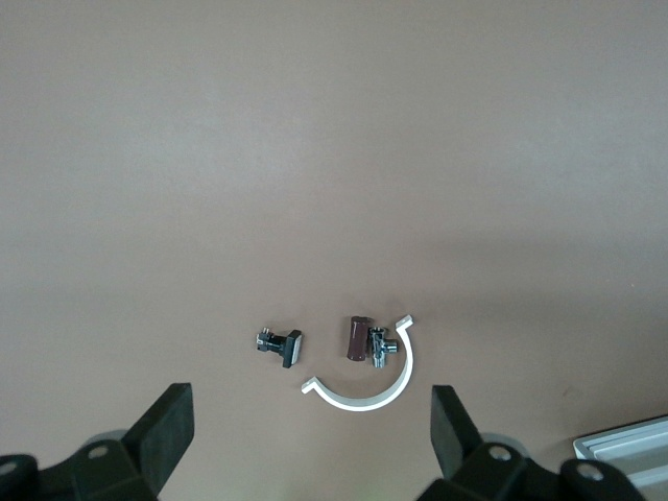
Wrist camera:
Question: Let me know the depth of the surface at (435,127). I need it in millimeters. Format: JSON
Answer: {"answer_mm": 561}

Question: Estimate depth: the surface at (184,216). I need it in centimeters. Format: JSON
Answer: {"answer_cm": 59.8}

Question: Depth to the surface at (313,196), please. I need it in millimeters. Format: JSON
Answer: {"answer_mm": 584}

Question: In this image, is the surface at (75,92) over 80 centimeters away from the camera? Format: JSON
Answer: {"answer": false}

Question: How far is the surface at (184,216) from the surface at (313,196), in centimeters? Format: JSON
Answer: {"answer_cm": 19.5}

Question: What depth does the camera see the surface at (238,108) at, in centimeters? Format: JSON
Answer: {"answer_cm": 56.9}

